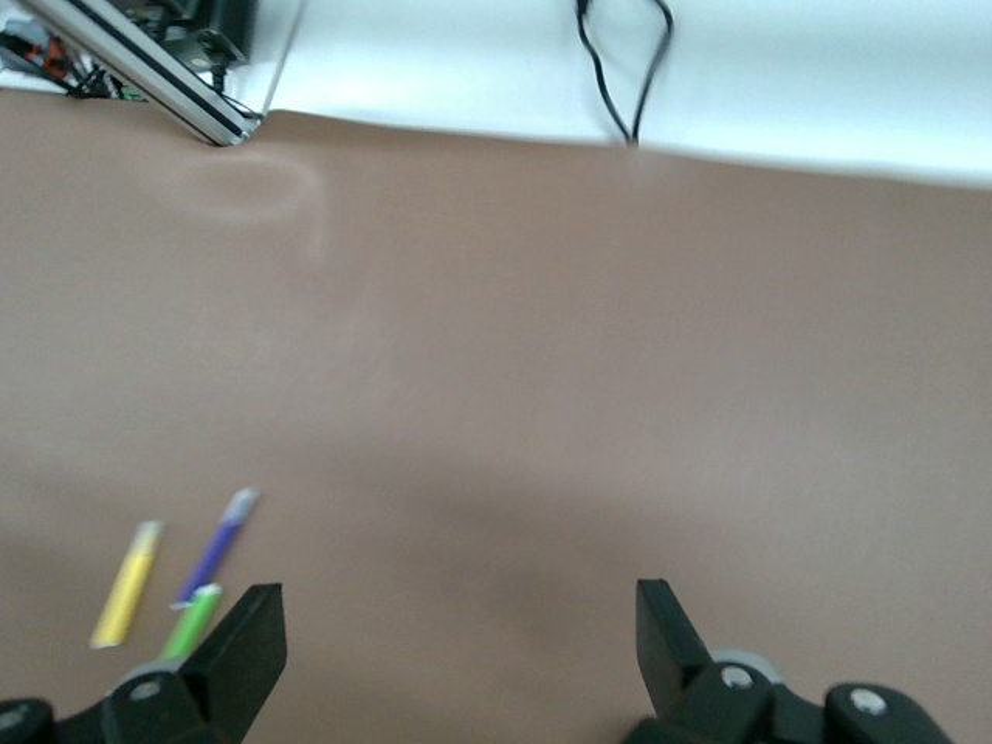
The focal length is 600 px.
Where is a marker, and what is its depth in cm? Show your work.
Pixel: (129, 585)
Endpoints: (104, 647), (156, 521)
Apparent span = √((156 − 104)² + (647 − 521)²) = 136 px
Actual span ≈ 13.3 cm
Distance = focal length × actual span ÷ apparent span = 600 × 13.3 ÷ 136 = 58.7 cm
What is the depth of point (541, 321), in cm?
54.7
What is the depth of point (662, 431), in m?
0.50
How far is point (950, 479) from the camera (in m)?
0.43
